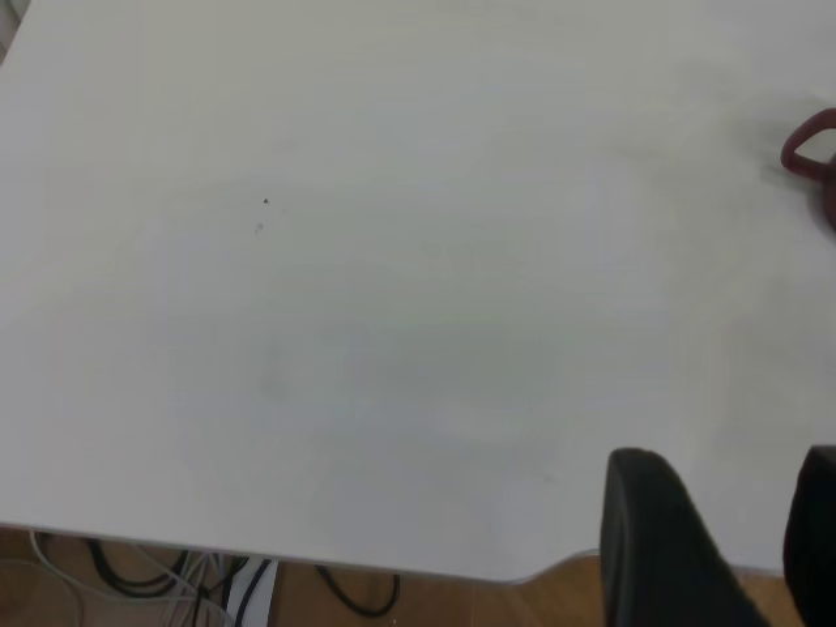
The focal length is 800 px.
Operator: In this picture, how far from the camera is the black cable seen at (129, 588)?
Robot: About 133.2 cm.
